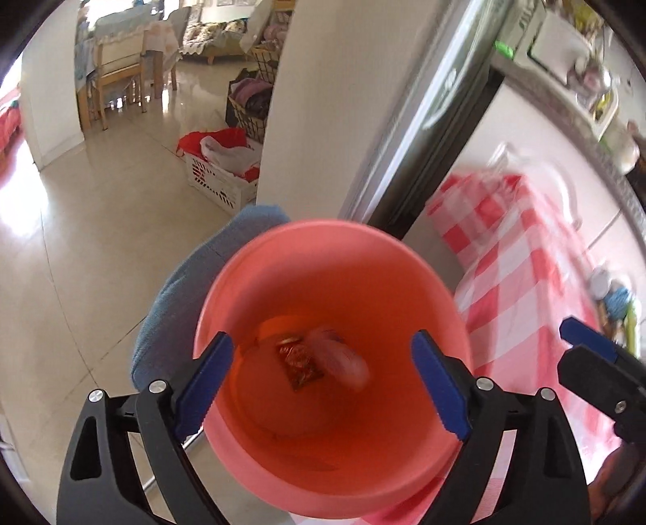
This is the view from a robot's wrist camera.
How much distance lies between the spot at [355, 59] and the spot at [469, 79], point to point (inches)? 13.3
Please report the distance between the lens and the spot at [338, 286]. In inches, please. 10.5
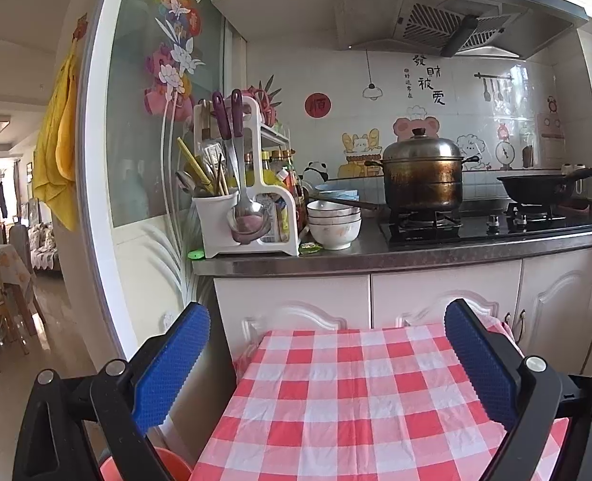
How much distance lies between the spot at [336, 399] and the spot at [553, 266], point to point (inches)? 26.4
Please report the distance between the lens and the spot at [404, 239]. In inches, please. 27.8
